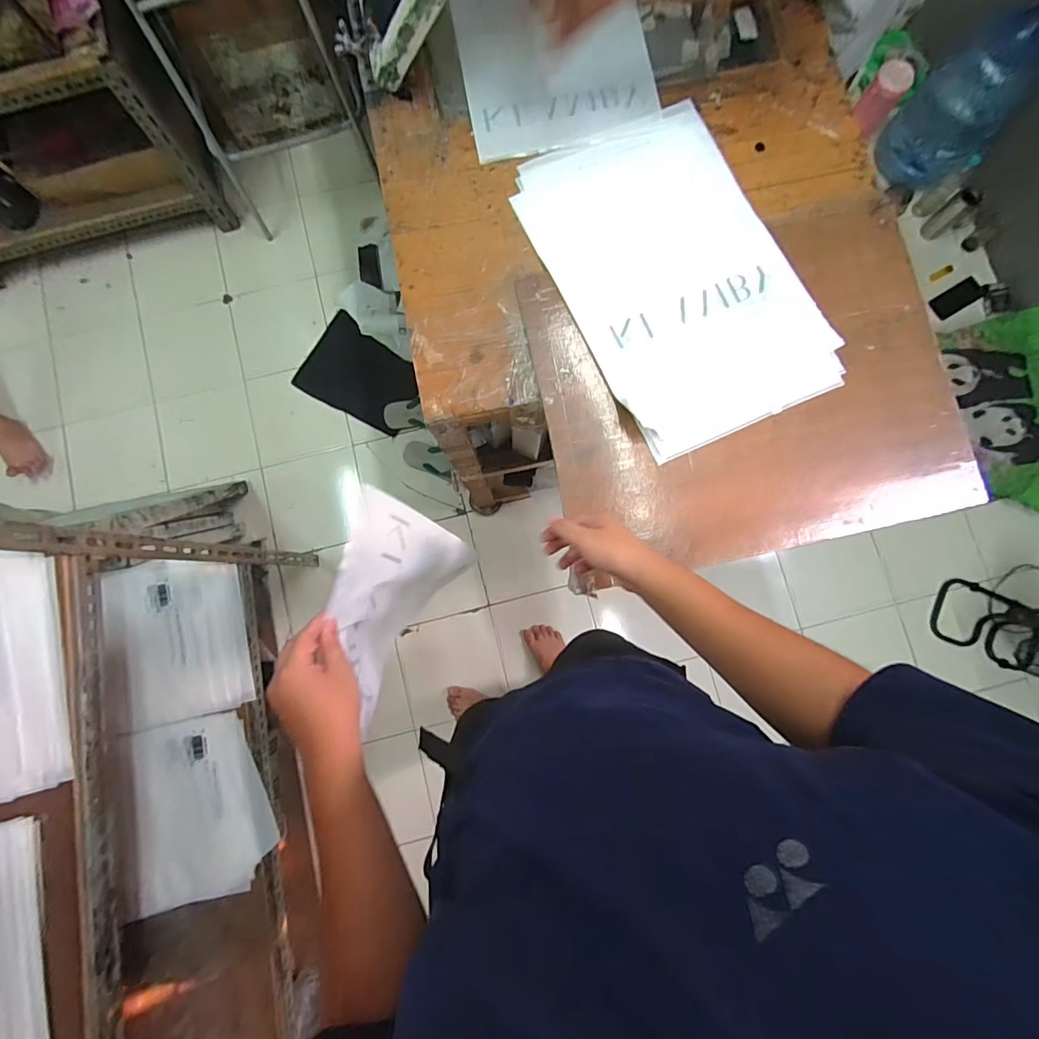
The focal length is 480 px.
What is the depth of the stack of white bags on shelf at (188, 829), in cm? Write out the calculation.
Endpoints: (162, 727), (209, 900)
Real size ≈ 38.0 cm
Size in the image = √((209 − 162)² + (900 − 727)²) = 179 px
Distance = focal length × real size / size in the image = 480 × 38.0 / 179 = 101.9 cm
